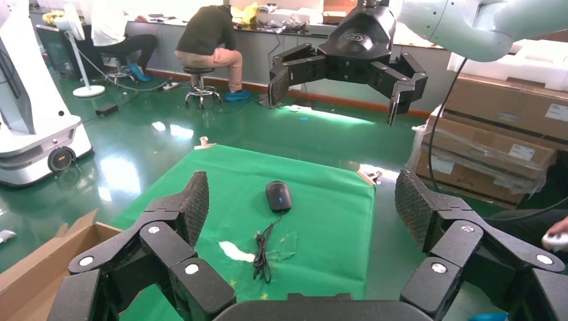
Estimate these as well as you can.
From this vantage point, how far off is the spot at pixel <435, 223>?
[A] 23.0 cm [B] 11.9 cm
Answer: B
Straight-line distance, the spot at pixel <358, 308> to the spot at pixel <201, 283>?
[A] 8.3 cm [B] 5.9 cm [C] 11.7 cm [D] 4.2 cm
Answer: D
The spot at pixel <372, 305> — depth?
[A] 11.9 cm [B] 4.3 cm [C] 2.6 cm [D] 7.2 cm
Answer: D
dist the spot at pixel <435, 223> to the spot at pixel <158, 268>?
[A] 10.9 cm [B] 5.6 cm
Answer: A
